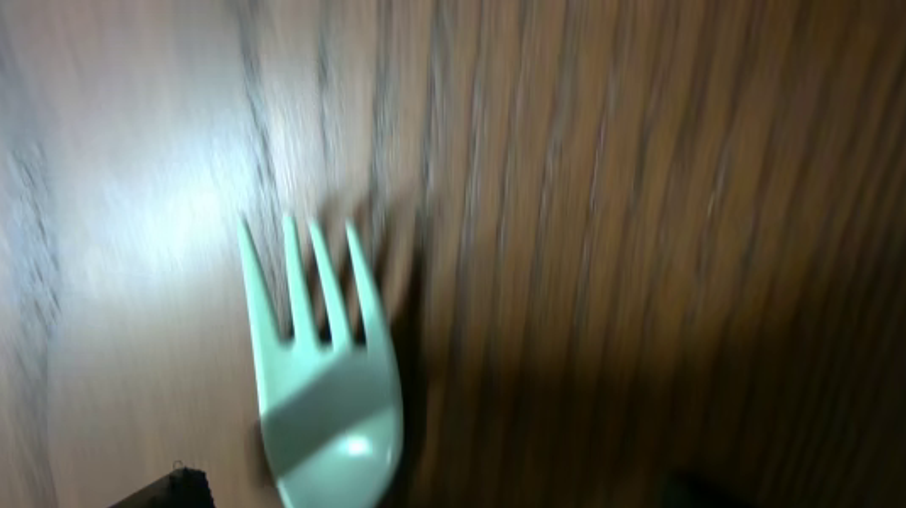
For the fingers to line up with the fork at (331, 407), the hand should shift 0.6 in left.
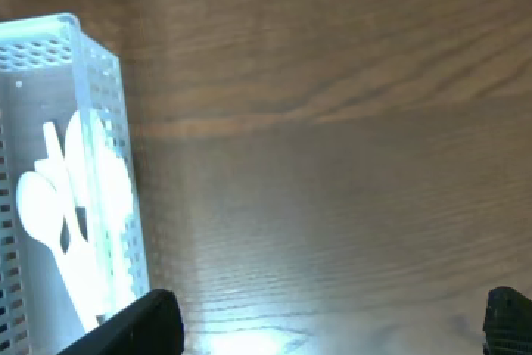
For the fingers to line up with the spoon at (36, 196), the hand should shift 9.7 in left.
